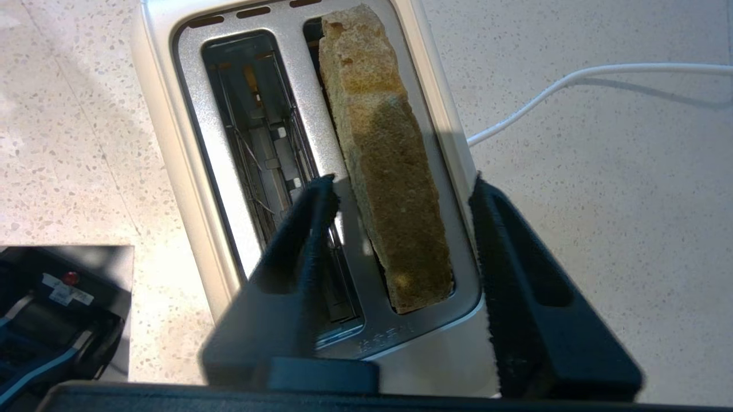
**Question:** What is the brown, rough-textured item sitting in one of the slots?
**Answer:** It is a slice of bread.

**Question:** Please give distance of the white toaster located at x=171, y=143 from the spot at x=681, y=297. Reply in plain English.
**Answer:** Around 48.1 cm.

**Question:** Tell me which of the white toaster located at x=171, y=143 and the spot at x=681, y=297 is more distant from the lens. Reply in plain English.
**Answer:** The spot at x=681, y=297 lies farther out.

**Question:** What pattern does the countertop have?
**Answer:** Small speckles

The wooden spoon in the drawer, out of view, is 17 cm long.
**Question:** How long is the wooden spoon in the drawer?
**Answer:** The wooden spoon is 17 cm long.

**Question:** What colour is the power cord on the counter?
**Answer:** White

